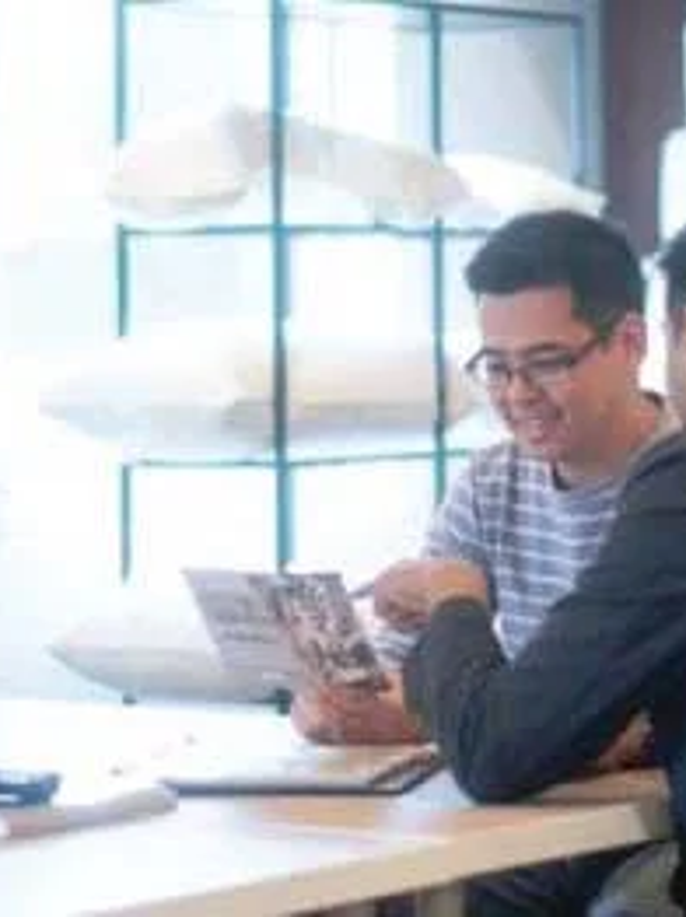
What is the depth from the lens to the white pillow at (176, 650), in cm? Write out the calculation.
Edge pixels: (48, 646), (277, 692)
Real size across the view ≈ 31.3 cm
Apparent size = √((277 − 48)² + (692 − 646)²) = 234 px
Focal length ≈ 3190 px
Depth = focal length × real size / apparent size = 3190 × 31.3 / 234 = 426.7 cm
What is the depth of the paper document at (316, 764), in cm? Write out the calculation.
Edge pixels: (162, 767), (440, 766)
Real size across the view ≈ 25.2 cm
Apparent size = √((440 − 162)² + (767 − 766)²) = 278 px
Depth = focal length × real size / apparent size = 3190 × 25.2 / 278 = 289.2 cm
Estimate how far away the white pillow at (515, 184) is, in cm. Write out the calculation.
Edge pixels: (450, 168), (606, 199)
Real size across the view ≈ 23.1 cm
Apparent size = √((606 − 450)² + (199 − 168)²) = 159 px
Depth = focal length × real size / apparent size = 3190 × 23.1 / 159 = 463.5 cm
